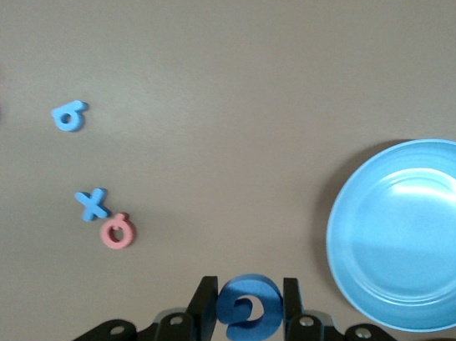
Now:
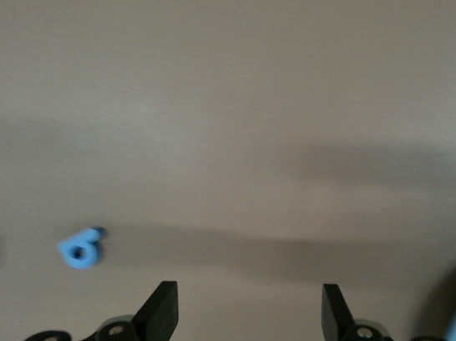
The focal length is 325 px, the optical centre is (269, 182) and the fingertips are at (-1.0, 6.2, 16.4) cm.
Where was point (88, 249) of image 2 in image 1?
[74, 117]
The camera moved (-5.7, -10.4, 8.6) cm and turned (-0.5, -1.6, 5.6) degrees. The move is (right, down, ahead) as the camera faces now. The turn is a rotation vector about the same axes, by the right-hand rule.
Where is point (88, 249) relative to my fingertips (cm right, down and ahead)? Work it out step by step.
Match in image 1: (74, 117)
Lens distortion: small
Corrected for the turn = (74, 117) rotated by (0.5, 1.6, -5.6) degrees = (80, 134)
Disparity in y = 134 − 249 = -115 px
Pixels from centre = 134 − 182 = -48 px
Depth = (focal length × move down − pixels from centre × move ahead) ÷ disparity = (325 × (-10.4) − (-48) × 8.6) ÷ (-115) = (-3380 − (-412.8)) ÷ (-115) = -2967.2 ÷ (-115) = 25.8 cm
Right of the camera ≈ -14.5 cm
Down from the camera ≈ 5.4 cm
From the fingertips = (right, down, depth) − fingertips = (-14.5, 5.4, 25.8) − (-1.0, 6.2, 16.4) = (-13.5, -0.8, 9.4) cm
Between the fingers? no
